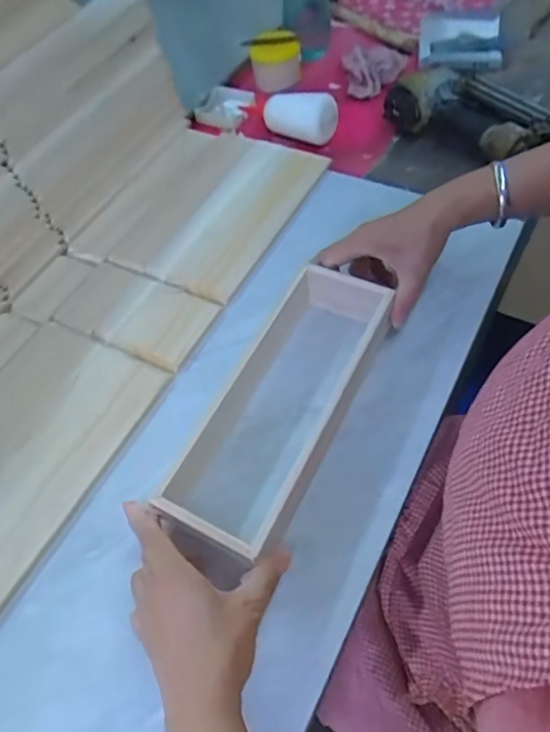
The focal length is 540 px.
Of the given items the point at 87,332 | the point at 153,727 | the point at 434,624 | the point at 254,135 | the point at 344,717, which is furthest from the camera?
the point at 254,135

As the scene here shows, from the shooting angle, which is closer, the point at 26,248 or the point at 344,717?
the point at 344,717

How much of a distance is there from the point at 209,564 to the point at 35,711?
6.32 inches

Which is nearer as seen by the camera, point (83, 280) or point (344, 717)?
point (344, 717)

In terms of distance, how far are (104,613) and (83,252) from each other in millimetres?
417

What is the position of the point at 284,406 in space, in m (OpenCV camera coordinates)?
(0.010, 0.040, 0.529)

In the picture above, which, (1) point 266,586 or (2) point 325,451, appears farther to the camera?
(2) point 325,451

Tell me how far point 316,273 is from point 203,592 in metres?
0.317

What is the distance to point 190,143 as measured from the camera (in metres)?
0.797

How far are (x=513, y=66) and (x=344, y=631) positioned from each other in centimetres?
83.0

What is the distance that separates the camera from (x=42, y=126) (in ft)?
1.894

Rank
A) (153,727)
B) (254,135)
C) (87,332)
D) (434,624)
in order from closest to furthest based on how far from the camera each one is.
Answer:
(153,727), (434,624), (87,332), (254,135)

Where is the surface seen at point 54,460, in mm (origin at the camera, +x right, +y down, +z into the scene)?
(-207, 88, 503)

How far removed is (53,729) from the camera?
38.9 cm

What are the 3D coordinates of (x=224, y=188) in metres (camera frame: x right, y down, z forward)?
(-0.065, -0.229, 0.690)

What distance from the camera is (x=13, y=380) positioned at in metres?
0.552

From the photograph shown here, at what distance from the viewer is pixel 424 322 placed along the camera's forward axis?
551 mm

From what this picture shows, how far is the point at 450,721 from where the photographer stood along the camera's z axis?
394mm

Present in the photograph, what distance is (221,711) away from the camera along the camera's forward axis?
1.022 feet

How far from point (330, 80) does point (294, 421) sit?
0.664 m

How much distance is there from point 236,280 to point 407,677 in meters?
0.419

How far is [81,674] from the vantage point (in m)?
0.407

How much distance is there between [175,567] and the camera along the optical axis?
0.381 m
